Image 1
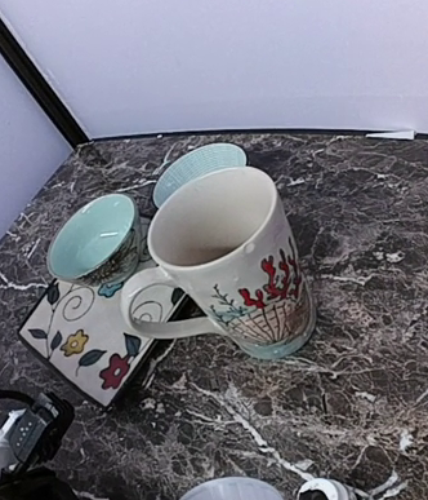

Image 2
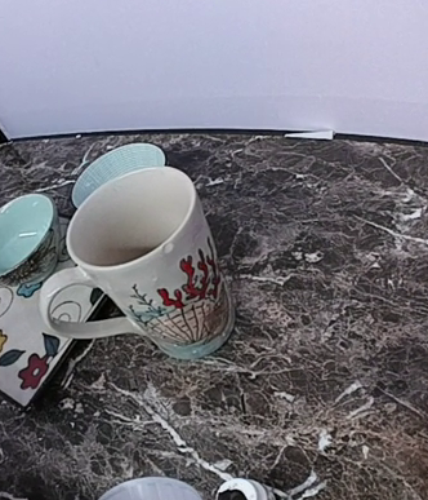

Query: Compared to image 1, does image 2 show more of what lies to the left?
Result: no
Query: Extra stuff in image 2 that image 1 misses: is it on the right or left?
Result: right
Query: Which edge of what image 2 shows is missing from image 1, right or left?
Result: right
